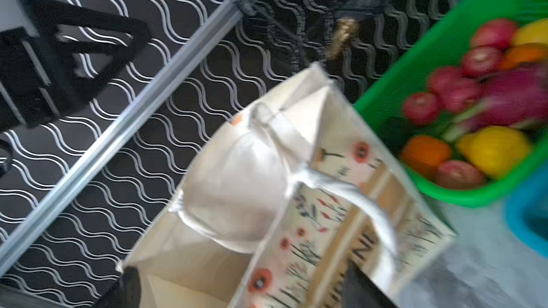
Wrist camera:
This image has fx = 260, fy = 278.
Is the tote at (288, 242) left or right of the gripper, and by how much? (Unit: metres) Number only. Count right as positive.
0.054
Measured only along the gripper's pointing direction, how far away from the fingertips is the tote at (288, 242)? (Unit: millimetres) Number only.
138
